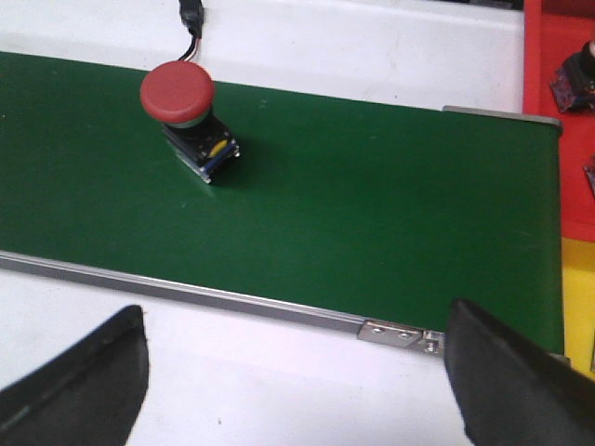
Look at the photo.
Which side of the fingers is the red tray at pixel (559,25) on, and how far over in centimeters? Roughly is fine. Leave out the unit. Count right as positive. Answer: +23
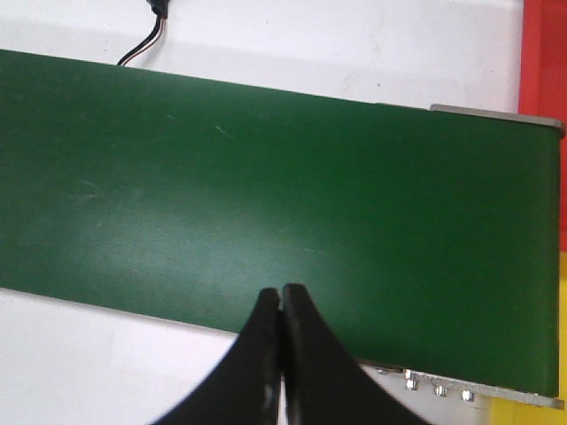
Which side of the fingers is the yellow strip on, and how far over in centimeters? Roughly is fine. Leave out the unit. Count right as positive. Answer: +13
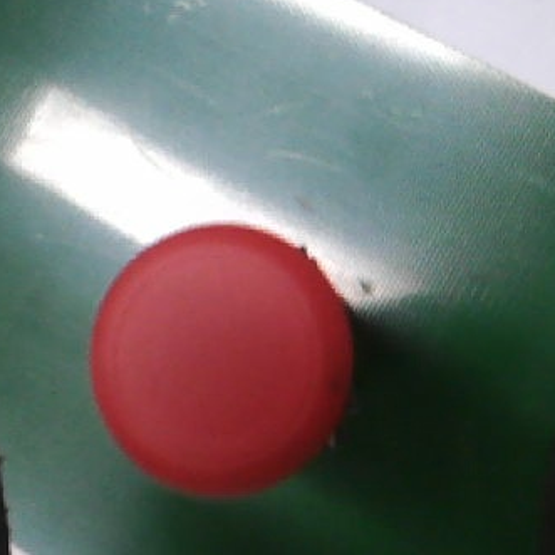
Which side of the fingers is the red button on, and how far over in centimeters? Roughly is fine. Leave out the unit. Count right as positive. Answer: -1
